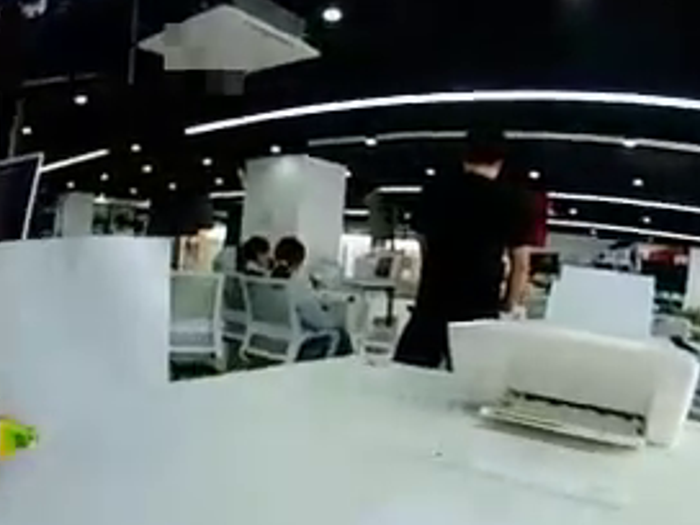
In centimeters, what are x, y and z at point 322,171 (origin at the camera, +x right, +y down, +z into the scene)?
(-30.0, -103.8, 605.9)

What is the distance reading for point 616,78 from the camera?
3.801m

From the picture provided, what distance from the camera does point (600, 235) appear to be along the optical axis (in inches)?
222.05

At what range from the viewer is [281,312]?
10.495 ft

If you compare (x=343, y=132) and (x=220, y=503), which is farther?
(x=343, y=132)

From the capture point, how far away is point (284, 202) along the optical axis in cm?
581.1

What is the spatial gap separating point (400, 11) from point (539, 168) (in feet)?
10.141

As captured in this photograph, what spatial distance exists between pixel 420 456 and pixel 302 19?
3.459 m

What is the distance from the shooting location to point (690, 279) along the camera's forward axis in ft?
17.010

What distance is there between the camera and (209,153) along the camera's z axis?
18.869 ft

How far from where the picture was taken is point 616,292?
3.375ft

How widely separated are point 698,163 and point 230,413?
585.8 cm

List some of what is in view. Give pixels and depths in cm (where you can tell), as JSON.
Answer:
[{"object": "white printer", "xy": [570, 379], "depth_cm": 80.8}, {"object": "held sheet", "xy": [73, 351]}]

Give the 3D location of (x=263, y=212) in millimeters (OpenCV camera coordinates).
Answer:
(-923, -557, 5809)

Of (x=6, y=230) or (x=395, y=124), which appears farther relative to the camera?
(x=395, y=124)

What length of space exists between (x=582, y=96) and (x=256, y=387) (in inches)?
156.12

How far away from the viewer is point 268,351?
3.294 meters

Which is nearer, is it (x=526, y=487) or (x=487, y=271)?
(x=526, y=487)
